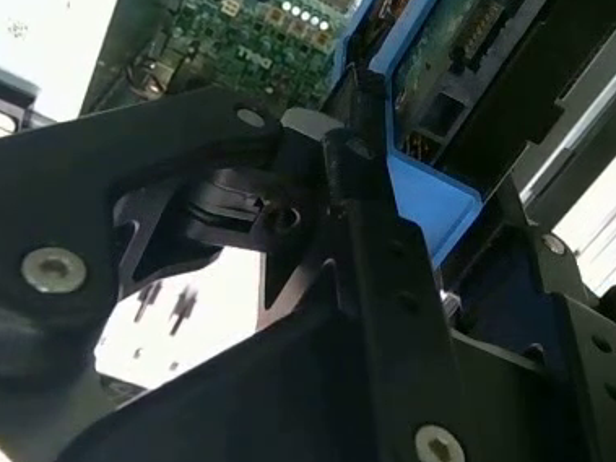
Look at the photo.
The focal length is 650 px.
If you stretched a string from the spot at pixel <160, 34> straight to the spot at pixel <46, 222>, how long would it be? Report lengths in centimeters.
43.1 centimeters.
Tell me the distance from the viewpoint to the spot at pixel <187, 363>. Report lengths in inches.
28.5 inches.
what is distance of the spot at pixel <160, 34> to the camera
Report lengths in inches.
18.8 inches.
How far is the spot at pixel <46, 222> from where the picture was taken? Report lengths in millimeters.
77 millimeters.
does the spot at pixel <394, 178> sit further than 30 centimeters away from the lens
Nope.
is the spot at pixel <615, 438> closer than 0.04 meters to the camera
Nope.
